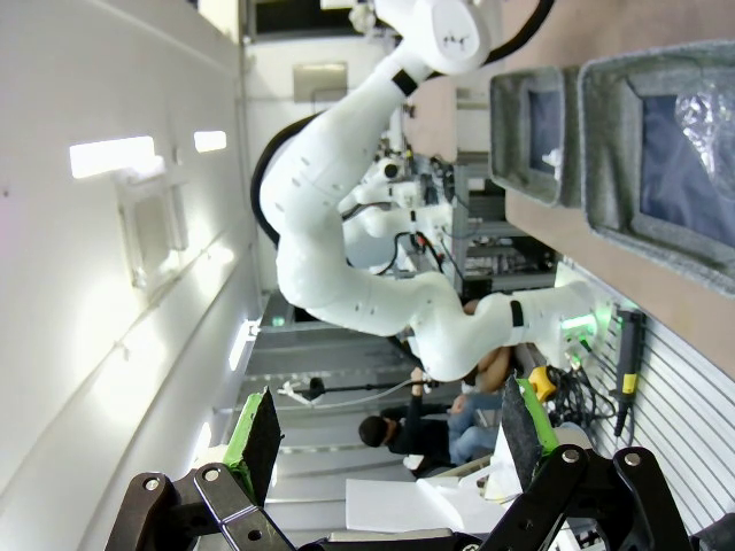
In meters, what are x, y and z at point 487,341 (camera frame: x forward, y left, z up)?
(0.798, -0.239, -0.104)

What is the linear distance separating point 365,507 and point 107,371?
166.0 cm

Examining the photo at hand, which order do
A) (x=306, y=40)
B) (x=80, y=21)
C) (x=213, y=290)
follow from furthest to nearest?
(x=306, y=40) → (x=213, y=290) → (x=80, y=21)

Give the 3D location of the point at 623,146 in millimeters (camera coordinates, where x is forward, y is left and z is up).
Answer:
(460, -339, 188)

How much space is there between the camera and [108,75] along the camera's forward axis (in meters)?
2.042

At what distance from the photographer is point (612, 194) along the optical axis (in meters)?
0.473

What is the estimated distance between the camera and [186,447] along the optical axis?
278.4cm

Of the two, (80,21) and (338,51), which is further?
(338,51)

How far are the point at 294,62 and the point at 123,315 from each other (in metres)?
4.541

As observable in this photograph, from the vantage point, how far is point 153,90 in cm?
269.4

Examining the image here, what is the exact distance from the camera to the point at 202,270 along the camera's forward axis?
3562mm

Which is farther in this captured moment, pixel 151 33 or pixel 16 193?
pixel 151 33

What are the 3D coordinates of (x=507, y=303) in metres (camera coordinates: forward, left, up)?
(0.826, -0.288, -0.031)

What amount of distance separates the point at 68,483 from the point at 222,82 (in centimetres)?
456.7

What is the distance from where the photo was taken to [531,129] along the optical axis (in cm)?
75.4

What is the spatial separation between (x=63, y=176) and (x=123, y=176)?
640 mm

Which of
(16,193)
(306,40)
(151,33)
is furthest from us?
(306,40)

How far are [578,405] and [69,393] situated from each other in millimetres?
2021

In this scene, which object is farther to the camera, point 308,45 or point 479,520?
point 308,45

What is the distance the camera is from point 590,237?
604mm

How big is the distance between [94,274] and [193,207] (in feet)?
5.525

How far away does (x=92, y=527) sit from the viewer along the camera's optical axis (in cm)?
149.9

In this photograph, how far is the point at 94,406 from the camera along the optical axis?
1.766 m
